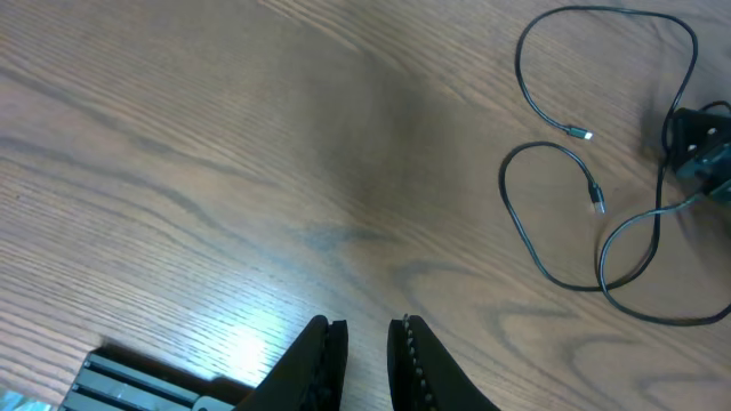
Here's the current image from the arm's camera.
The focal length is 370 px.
(1) Which sits further from the lens, the spot at pixel (298, 387) or the spot at pixel (300, 70)?
Solution: the spot at pixel (300, 70)
(2) Which has the larger distance to the camera, the spot at pixel (592, 273) or the spot at pixel (241, 347)?
Solution: the spot at pixel (592, 273)
(3) Compute the depth of the spot at pixel (682, 386) in camera coordinates. Report lengths in m.
Solution: 0.421 metres
(4) Depth to the spot at pixel (324, 66), please. Report lengths in m.
Solution: 0.419 metres
